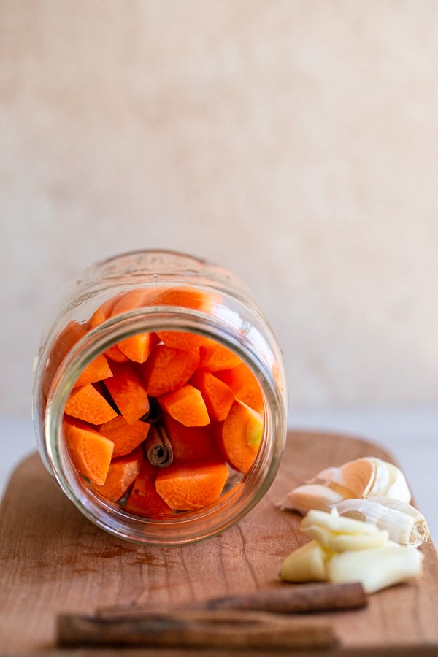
Prompt: Hey, how wide's the cinnamon stick on board seen at [196, 631]? In metres, please.
Response: Looks like 0.010 m.

Prompt: Hey, how wide's the glass jar seen at [152, 317]? In metres, please.
Response: Looks like 0.080 m.

Prompt: Hey, how wide's the peeled garlic clove seen at [376, 566]? In metres, please.
Response: Looks like 0.012 m.

Prompt: What's the end-to-end length of the unpeeled garlic clove seen at [366, 479]? In metres, please.
Response: 0.031 m end to end.

Prompt: Which sits further from the lens, the unpeeled garlic clove seen at [366, 479] or the peeled garlic clove seen at [376, 566]?
Response: The unpeeled garlic clove is deeper.

Prompt: Estimate the true distance between the unpeeled garlic clove seen at [366, 479] and the glass jar seen at [152, 317]. In metres, please.
Response: Roughly 0.101 m.

Prompt: How far is it from the cinnamon stick on board seen at [196, 631] over to the carrot slice seen at [191, 485]? In metres, please.
Response: Best guess: 0.073 m.

Prompt: Of the cinnamon stick on board seen at [196, 631] and the peeled garlic clove seen at [376, 566], name the bigger one.
Response: The cinnamon stick on board, in real size.

